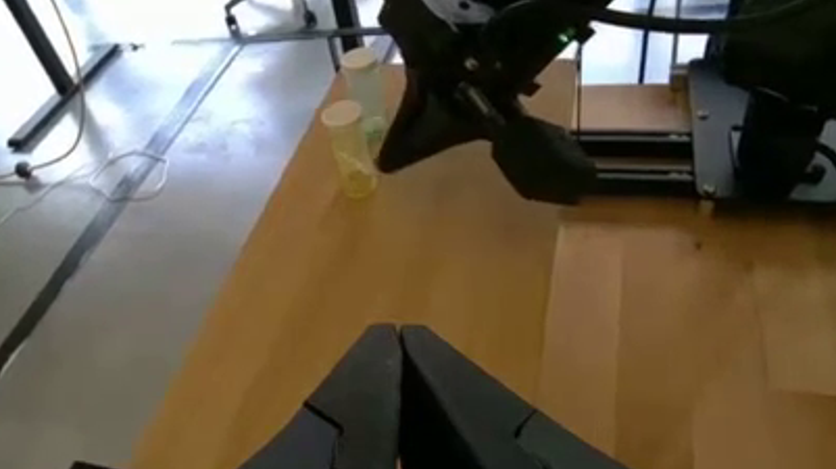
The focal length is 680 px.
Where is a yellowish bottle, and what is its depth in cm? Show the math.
Pixel: (357, 169)
Opposite edges: (339, 104), (360, 197)
Size in pixels = √((360 − 339)² + (197 − 104)²) = 95 px
Real size ≈ 6.7 cm
Distance = focal length × real size ÷ size in pixels = 680 × 6.7 ÷ 95 = 48.0 cm
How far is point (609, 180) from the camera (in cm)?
61.6
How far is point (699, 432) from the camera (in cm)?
44.5
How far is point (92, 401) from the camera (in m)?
1.740
